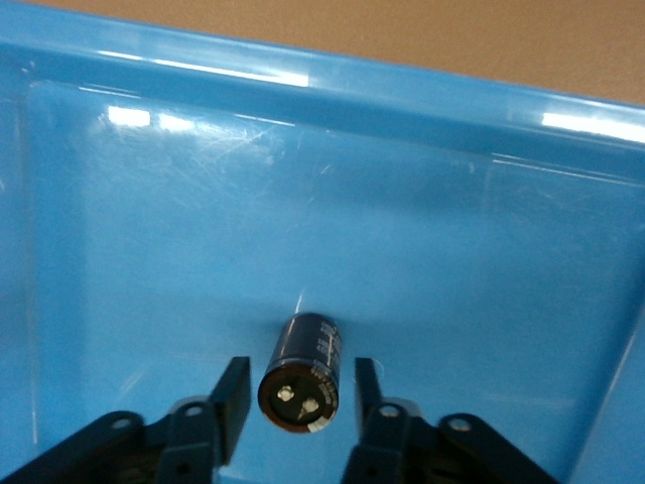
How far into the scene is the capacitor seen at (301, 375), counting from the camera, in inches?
5.4 inches
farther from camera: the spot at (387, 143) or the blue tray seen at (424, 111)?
the spot at (387, 143)
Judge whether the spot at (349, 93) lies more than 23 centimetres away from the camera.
no
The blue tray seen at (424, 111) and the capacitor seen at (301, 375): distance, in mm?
102 millimetres
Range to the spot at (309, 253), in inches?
7.0 inches
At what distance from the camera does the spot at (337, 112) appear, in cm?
14.9 centimetres
